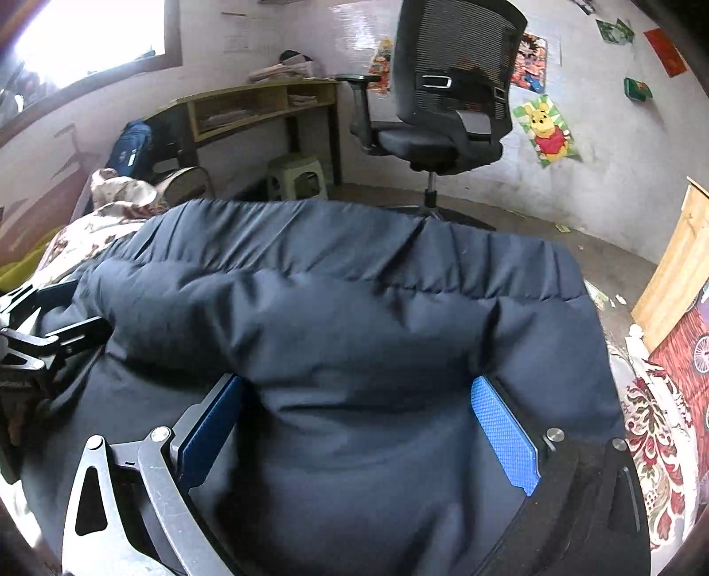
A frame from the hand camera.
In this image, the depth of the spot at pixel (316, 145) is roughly 1606 mm.
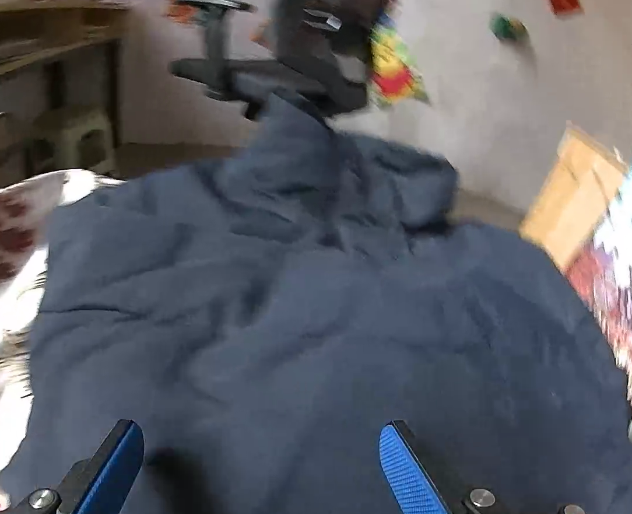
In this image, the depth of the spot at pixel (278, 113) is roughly 295 mm.
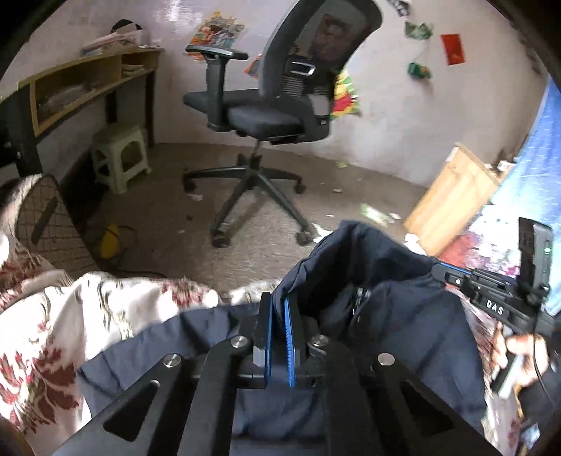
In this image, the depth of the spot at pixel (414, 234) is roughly 1269 mm.
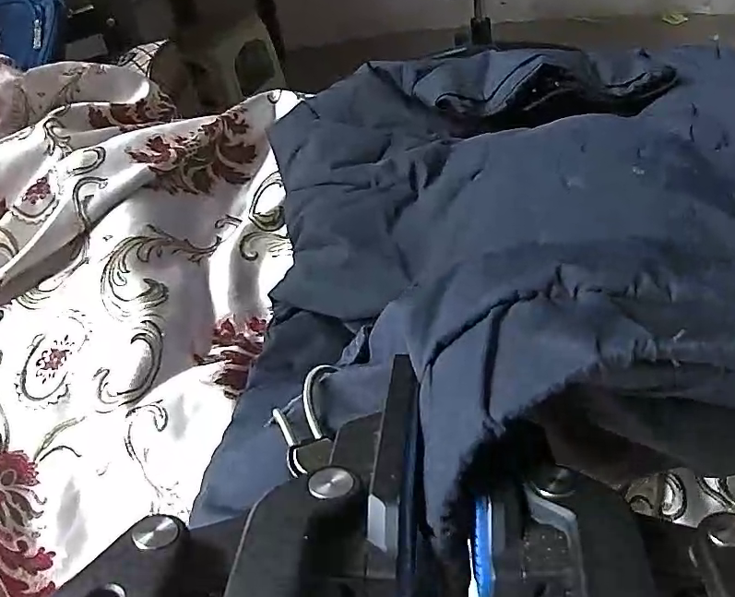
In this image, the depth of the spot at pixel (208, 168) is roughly 553 mm.
